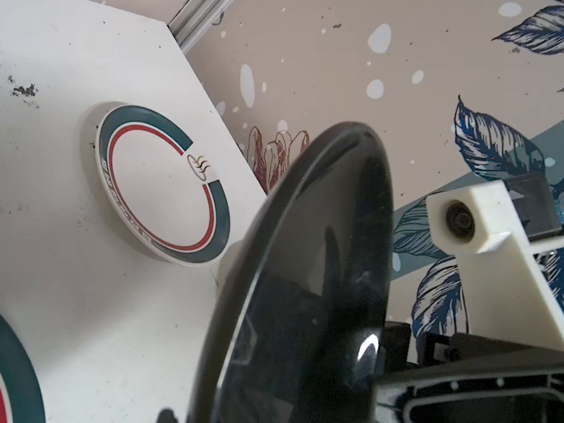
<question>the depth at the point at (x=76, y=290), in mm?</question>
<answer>Looks like 262 millimetres.</answer>
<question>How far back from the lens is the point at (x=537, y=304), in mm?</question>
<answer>It's roughly 215 millimetres from the lens.</answer>
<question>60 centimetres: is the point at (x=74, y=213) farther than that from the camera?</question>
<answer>no</answer>
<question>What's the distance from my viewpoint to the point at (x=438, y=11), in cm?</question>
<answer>Depth: 54.7 centimetres.</answer>
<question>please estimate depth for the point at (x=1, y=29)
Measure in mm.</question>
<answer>I'd estimate 310 millimetres.</answer>
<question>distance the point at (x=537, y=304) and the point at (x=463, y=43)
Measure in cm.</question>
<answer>Just about 41.6 centimetres.</answer>
